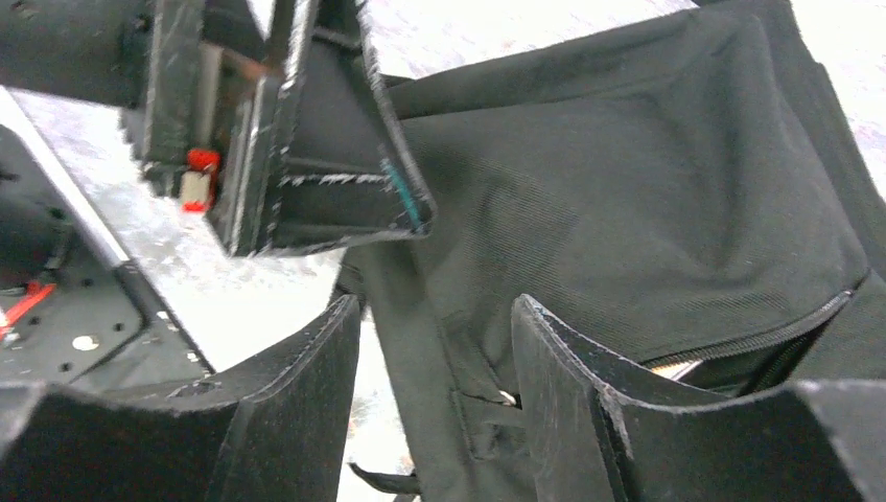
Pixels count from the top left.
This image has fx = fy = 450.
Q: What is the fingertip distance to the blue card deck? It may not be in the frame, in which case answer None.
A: None
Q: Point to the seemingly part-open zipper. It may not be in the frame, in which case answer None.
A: (774, 339)
